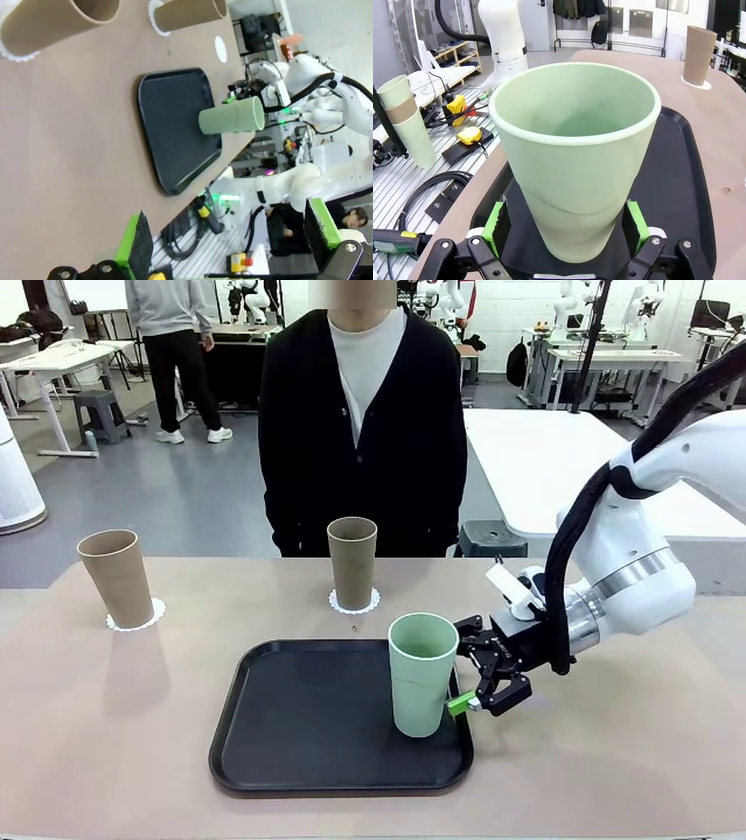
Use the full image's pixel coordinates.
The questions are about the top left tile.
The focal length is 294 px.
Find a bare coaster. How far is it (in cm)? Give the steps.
Position in the image: (220, 49)
Edge pixels: (217, 36), (224, 62)
Size in pixels = √((224 − 217)² + (62 − 36)²) = 27 px
Actual size ≈ 9.4 cm
Depth = focal length × actual size / size in pixels = 294 × 9.4 / 27 = 102.4 cm
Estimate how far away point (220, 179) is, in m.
1.167
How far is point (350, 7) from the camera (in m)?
4.326
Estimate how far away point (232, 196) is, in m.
1.084
